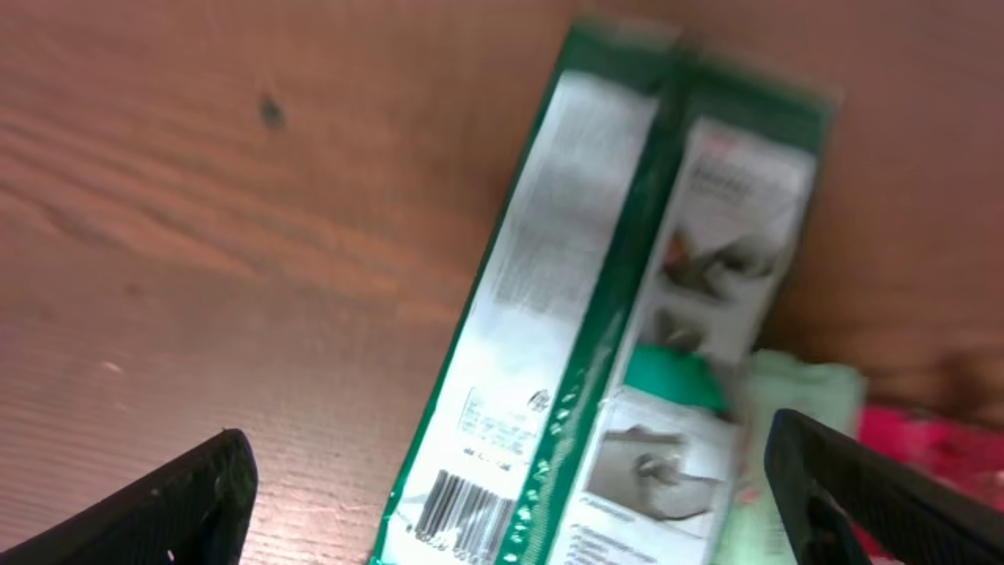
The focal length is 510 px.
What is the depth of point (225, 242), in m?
0.24
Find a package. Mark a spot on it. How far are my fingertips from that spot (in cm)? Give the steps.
Where the fingertips would meet: pixel (496, 467), depth ≈ 9.5 cm
Package: pixel (570, 470), depth ≈ 21.6 cm
Ahead = object depth − fingertip depth = 21.6 − 9.5 = 12.1 cm
Right of the fingertips ≈ 3.1 cm
Down from the fingertips ≈ 4.6 cm
Total distance = √(ahead² + right² + down²) = √(12.1² + 3.1² + 4.6²) = 13.3 cm
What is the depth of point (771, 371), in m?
0.23
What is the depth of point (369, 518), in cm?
22.8
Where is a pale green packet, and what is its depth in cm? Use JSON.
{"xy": [818, 390], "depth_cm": 23.1}
